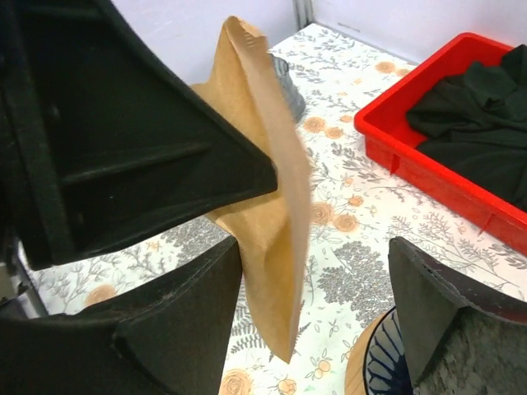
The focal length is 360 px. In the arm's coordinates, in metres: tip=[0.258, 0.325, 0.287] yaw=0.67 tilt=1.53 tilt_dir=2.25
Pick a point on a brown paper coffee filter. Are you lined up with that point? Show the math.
Brown paper coffee filter: pixel (266, 221)
Where the gripper would land, going straight down: (315, 245)
Offset right in the picture ≈ -0.016 m
Offset up in the picture ≈ 0.000 m
Picture right, in the arm's axes = (cos(yaw), sin(yaw)) = (cos(0.67), sin(0.67)) = (0.784, 0.621)
Picture up, in the arm's axes = (-sin(yaw), cos(yaw)) = (-0.621, 0.784)
Move = offset right × picture right + offset up × picture up = -0.016 × (0.784, 0.621) + 0.000 × (-0.621, 0.784) = (-0.013, -0.010) m
Goal = tip + move = (0.258, 0.325) + (-0.013, -0.010) = (0.245, 0.315) m
Distance to move = √((-0.013)² + (-0.010)²) = 0.016 m
Lined up (within 0.02 m)? 0.016 < 0.02, so yes
